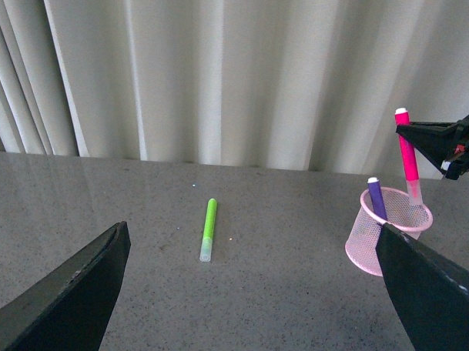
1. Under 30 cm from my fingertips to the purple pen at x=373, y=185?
No
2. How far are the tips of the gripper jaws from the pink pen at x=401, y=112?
33.3 cm
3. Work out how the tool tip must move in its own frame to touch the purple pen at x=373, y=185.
Right 20.2 cm; down 16.0 cm; forward 28.0 cm
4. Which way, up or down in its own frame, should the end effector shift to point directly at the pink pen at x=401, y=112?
Down
